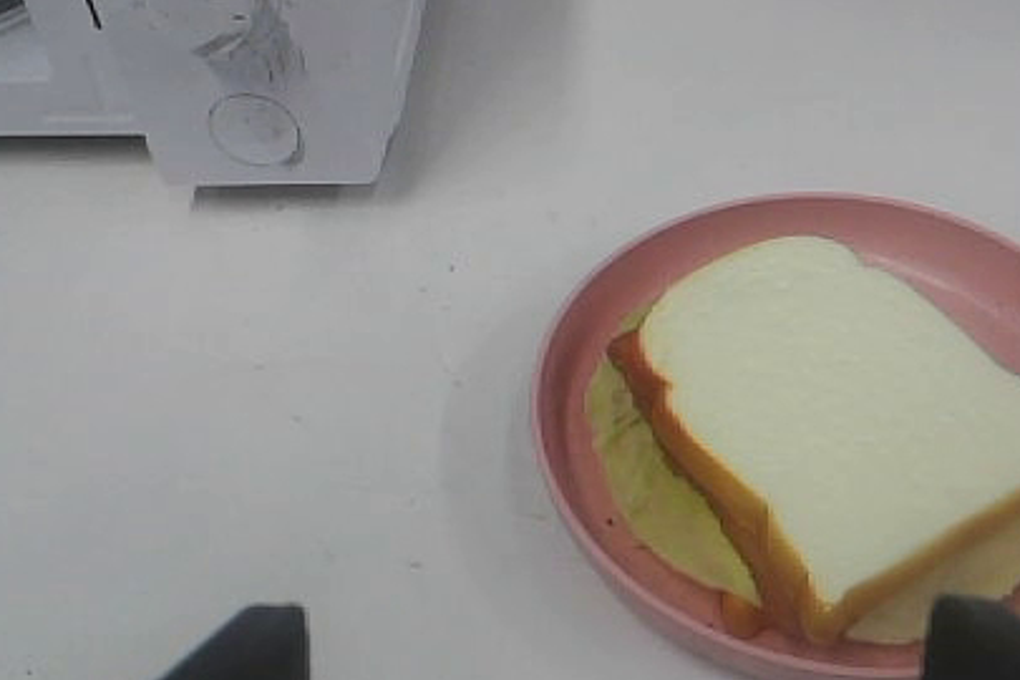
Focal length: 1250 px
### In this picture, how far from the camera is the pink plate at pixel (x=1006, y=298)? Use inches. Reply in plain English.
The estimated depth of the pink plate at pixel (x=1006, y=298) from the camera is 18.7 inches.

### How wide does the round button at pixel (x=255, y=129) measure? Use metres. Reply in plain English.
The width across the round button at pixel (x=255, y=129) works out to 0.036 metres.

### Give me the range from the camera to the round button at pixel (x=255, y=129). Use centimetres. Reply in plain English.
The depth of the round button at pixel (x=255, y=129) is 51.1 centimetres.

